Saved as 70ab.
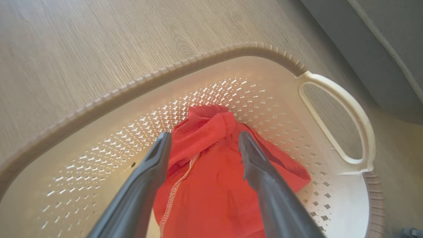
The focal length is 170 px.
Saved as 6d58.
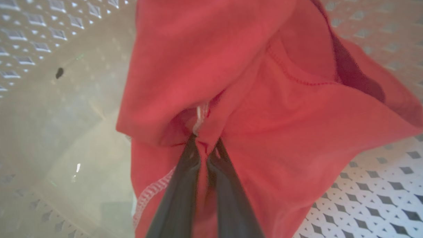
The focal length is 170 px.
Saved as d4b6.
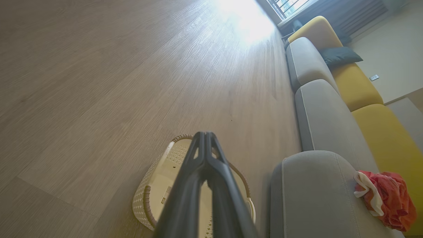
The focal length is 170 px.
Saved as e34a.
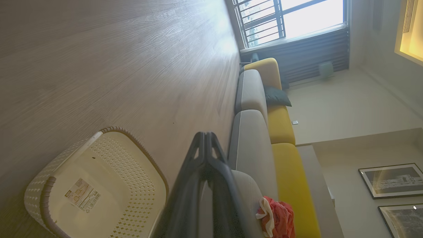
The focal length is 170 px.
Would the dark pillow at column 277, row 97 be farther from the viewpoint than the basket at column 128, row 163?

Yes

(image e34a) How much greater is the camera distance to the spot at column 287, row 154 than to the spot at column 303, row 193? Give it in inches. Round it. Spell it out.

Fourteen inches

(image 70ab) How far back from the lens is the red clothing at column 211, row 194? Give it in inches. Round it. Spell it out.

Eight inches

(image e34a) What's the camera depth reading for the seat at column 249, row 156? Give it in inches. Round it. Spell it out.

Fifty-six inches

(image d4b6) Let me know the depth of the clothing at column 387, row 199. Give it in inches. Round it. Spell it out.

Twenty inches

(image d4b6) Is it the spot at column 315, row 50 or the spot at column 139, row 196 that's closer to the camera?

The spot at column 139, row 196

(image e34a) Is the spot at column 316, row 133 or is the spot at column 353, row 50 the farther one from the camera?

The spot at column 353, row 50

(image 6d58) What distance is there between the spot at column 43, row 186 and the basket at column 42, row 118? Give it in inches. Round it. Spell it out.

Two inches

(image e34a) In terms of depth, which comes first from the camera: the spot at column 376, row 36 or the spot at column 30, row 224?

The spot at column 30, row 224

